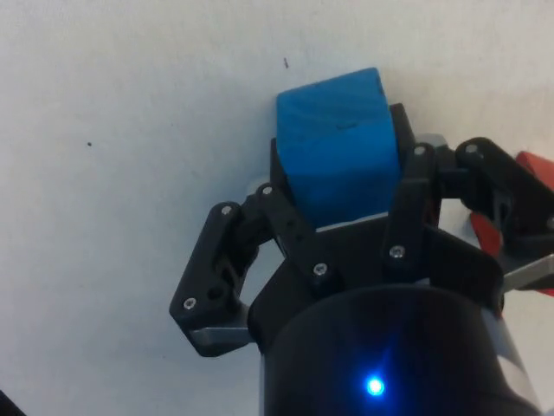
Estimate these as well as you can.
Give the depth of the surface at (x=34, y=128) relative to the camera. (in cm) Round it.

27 cm.

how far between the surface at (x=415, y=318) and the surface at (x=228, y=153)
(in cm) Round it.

roughly 19 cm

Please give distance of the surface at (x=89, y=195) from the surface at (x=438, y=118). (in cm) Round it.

roughly 20 cm

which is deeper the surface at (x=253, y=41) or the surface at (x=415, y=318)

I'd go with the surface at (x=253, y=41).

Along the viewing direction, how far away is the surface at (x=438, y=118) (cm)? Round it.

About 26 cm.

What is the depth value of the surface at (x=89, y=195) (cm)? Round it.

30 cm or so.

